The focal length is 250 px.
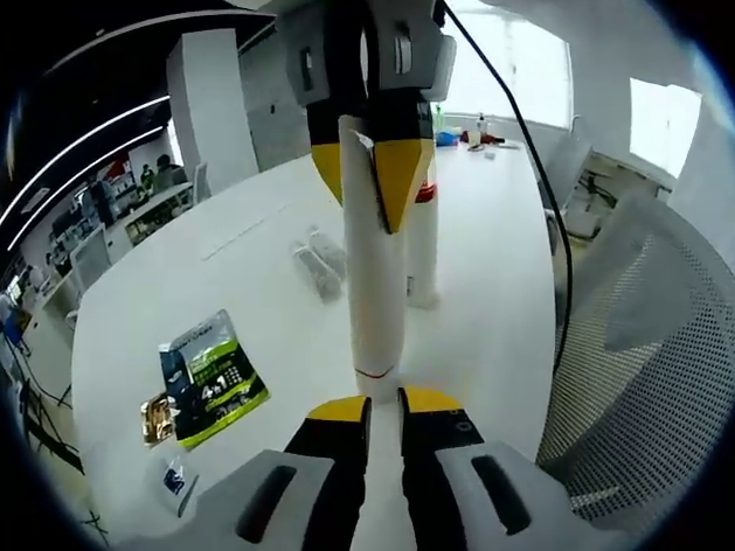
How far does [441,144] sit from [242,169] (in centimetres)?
256.0

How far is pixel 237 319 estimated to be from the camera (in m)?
0.280

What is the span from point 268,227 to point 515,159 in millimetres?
998

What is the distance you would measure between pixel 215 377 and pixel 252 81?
4.369m

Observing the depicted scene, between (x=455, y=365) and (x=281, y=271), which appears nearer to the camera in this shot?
(x=455, y=365)

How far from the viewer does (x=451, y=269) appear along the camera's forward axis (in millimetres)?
309

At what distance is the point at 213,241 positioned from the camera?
0.494m

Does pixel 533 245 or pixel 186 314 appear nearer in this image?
pixel 186 314

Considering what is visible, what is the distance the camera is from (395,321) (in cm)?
14.8

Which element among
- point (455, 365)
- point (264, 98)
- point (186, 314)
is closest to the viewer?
point (455, 365)

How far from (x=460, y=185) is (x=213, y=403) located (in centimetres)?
65.7

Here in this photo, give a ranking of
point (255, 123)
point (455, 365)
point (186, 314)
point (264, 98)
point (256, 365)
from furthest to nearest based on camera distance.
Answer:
1. point (255, 123)
2. point (264, 98)
3. point (186, 314)
4. point (256, 365)
5. point (455, 365)

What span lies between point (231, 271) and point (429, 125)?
38.3cm

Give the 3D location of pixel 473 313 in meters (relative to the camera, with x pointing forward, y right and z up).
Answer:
(0.245, 0.113, -0.041)

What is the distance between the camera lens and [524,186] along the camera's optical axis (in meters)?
0.555

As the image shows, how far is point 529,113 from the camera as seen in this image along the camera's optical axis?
1.550 meters

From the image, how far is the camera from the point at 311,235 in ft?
1.207

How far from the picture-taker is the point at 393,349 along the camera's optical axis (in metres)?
0.155

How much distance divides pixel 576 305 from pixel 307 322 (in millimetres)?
308

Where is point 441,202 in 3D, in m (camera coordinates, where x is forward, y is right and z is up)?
(0.488, 0.153, 0.153)

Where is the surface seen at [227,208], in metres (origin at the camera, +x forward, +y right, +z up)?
(0.688, -0.453, 0.216)

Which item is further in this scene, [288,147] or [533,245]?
[288,147]

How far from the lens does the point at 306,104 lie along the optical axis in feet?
0.333
